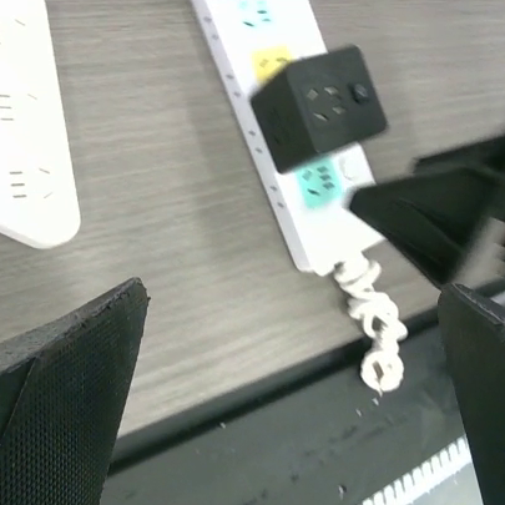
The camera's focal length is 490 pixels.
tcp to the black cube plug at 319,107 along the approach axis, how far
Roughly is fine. 164 mm.
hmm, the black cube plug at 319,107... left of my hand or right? Right.
